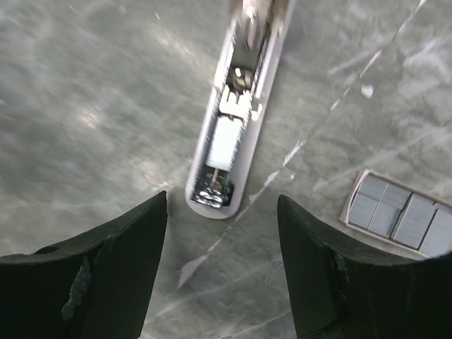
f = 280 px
1. Is the white oblong stapler less than 20 centimeters away from the gripper tips or not? (yes/no)
yes
